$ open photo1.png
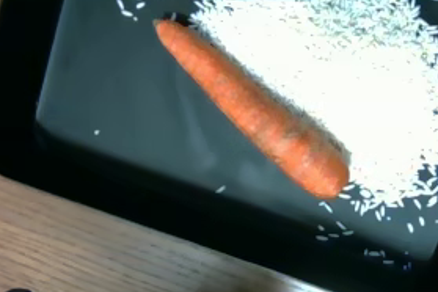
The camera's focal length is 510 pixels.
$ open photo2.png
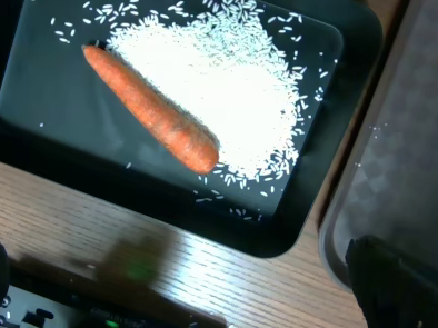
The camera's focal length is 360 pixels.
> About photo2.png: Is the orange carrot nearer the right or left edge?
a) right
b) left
b
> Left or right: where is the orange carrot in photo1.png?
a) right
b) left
a
